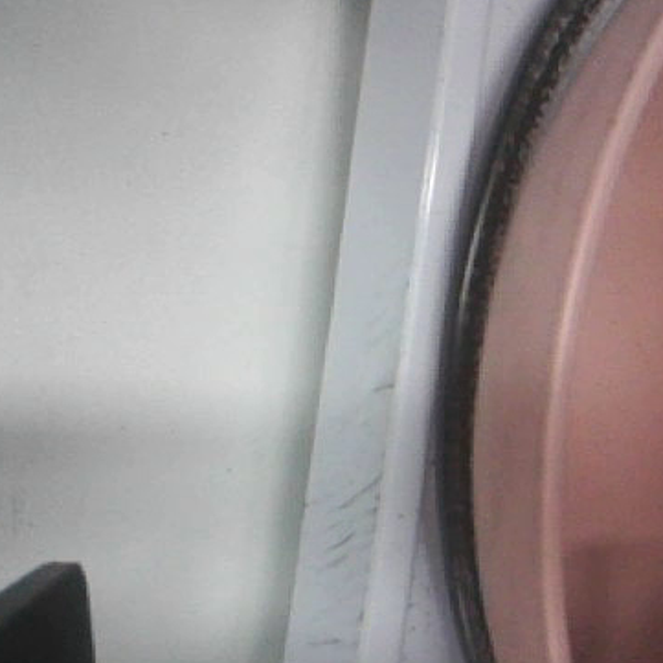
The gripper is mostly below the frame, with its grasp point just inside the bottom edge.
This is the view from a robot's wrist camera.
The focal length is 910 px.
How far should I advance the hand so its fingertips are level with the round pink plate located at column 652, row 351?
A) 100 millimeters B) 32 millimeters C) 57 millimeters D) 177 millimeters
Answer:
C
